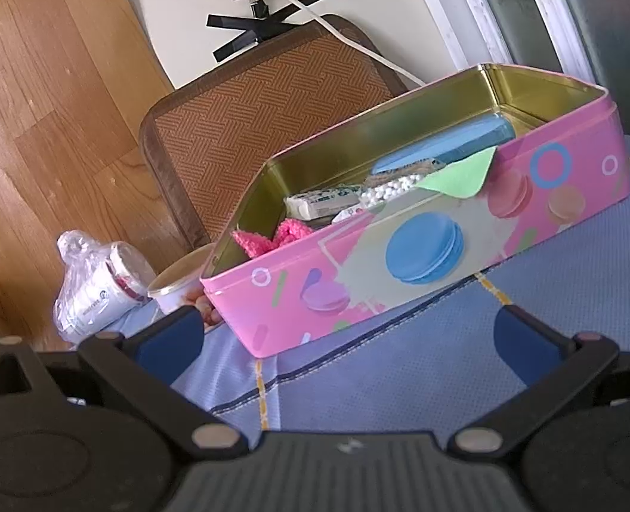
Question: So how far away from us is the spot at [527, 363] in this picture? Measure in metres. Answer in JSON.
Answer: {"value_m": 0.099}

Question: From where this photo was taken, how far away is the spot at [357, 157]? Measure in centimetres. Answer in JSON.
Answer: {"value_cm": 53.0}

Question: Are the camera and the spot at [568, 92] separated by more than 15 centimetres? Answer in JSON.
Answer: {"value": true}

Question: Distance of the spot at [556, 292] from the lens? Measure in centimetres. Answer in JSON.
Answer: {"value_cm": 21.0}

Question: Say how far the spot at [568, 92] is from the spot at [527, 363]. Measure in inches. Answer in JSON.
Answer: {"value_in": 10.8}

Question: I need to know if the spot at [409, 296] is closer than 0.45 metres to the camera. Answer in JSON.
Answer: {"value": true}

